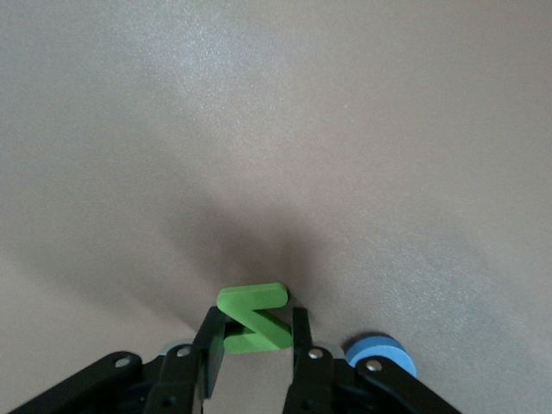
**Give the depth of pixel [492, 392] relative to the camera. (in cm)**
Its depth is about 16.2 cm.

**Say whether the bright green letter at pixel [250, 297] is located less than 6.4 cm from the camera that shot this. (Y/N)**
N

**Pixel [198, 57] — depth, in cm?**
Its depth is about 13.9 cm.

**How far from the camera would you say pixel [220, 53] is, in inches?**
I'd say 5.5 in.

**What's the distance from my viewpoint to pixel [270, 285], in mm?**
It's roughly 151 mm from the lens.

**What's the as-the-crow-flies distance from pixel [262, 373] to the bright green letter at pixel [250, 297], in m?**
About 0.044 m apart.

